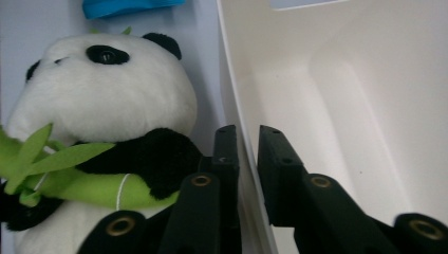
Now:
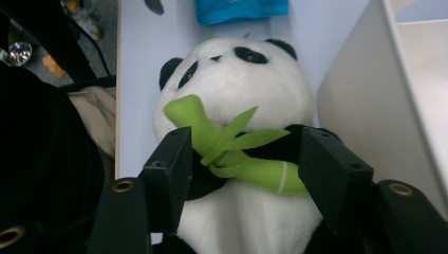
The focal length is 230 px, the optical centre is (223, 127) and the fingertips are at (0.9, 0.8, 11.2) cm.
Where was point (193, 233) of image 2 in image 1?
out of view
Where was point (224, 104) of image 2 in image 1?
[60, 115]
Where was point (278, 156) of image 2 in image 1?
[123, 168]
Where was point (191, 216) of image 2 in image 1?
[28, 247]
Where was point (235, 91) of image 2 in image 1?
[70, 100]
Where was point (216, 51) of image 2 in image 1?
[61, 52]
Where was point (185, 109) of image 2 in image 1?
out of view
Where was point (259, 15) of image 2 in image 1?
[153, 5]
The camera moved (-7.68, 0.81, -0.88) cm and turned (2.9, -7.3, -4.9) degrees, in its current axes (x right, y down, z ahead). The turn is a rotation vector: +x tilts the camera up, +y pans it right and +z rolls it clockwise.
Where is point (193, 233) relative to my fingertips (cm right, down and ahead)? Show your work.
In image 1: out of view, so can't triangulate
Estimated depth ~ 14.2 cm
Right of the camera = (x - centre x) * depth / focal length = (193 - 223) * 14.2 / 230 = -1.9 cm
Down from the camera = (y - centre y) * depth / focal length = (233 - 127) * 14.2 / 230 = 6.5 cm
From the fingertips = (right, down, depth) - fingertips = (-1.9, 6.5, 14.2) - (0.9, 0.8, 11.2) = (-2.8, 5.7, 3.0) cm
Between the fingers? no
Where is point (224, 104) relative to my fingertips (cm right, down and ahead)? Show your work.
In image 1: (60, 115)
Lens distortion: small
With the camera's turn undone = (60, 115) rotated by (-2.9, 7.3, 4.9) degrees = (102, 116)
Parallax in x = 102 - 224 = -122 px
Pixels from centre = 102 - 223 = -121 px
Depth = (focal length * move right - pixels from centre * move ahead) / parallax = (230 * (-7.68) - (-121) * (-0.88)) / (-122) = (-1766.4 - 106.48) / (-122) = -1872.88 / (-122) = 15.4 cm
Right of the camera = (x - centre x) * depth / focal length = (224 - 223) * 15.4 / 230 = 0.1 cm
Down from the camera = (y - centre y) * depth / focal length = (104 - 127) * 15.4 / 230 = -1.5 cm
From the fingertips = (right, down, depth) - fingertips = (0.1, -1.5, 15.4) - (0.9, 0.8, 11.2) = (-0.8, -2.3, 4.2) cm
Between the fingers? no
